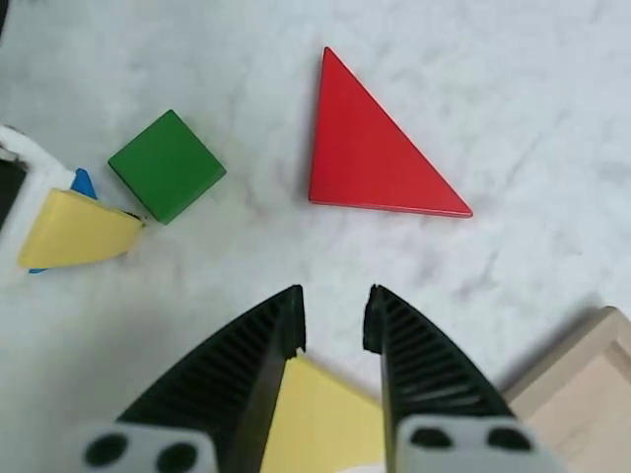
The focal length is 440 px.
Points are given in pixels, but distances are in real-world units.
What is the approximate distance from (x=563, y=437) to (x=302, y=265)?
0.130 metres

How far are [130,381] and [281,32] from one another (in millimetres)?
166

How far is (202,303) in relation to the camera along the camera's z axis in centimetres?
18.8

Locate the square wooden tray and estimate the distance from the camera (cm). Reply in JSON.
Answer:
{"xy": [592, 366], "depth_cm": 18.8}

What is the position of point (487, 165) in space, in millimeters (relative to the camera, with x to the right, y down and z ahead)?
(73, -32, 199)

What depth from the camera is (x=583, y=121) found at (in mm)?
202

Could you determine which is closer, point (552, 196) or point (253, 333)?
point (253, 333)

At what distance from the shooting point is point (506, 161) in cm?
19.9

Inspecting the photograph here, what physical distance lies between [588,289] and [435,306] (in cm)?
6.7

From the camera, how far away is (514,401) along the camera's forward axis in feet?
0.607

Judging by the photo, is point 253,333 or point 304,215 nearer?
point 253,333

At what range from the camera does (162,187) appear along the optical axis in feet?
0.609

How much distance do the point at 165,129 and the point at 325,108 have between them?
69 mm

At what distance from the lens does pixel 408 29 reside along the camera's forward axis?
8.11 inches

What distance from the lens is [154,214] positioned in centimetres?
18.4

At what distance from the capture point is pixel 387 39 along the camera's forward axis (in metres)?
0.205

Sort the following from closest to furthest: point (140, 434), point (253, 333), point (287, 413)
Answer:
point (140, 434), point (253, 333), point (287, 413)

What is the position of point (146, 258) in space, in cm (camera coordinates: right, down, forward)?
(-7.6, 0.9, 19.0)
